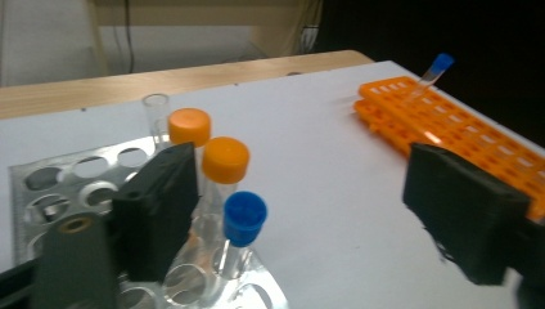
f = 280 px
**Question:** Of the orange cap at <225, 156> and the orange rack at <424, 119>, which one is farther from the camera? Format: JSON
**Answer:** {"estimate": "orange rack"}

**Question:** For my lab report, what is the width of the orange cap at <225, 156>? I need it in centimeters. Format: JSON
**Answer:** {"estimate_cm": 2}

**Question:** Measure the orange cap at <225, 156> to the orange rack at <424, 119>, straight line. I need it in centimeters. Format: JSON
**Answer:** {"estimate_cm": 32}

